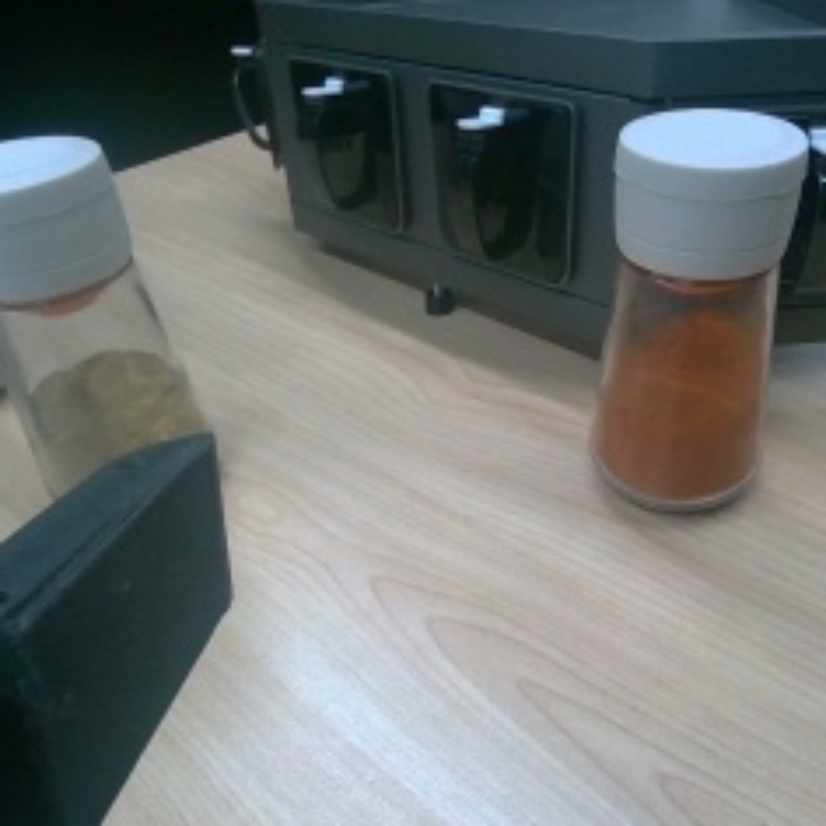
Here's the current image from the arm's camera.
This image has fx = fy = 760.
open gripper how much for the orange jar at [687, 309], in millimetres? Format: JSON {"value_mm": 53}
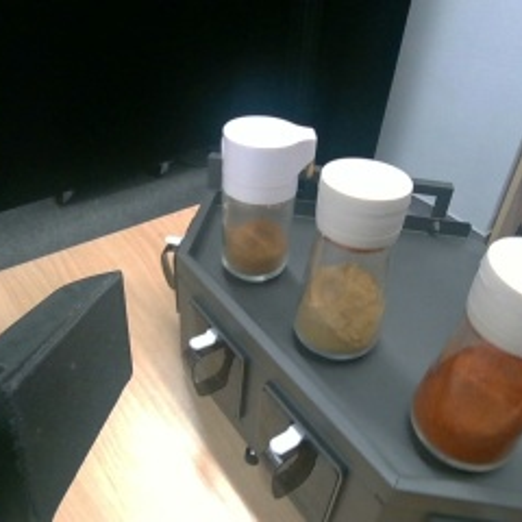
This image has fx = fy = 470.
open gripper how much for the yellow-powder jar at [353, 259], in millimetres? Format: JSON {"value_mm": 49}
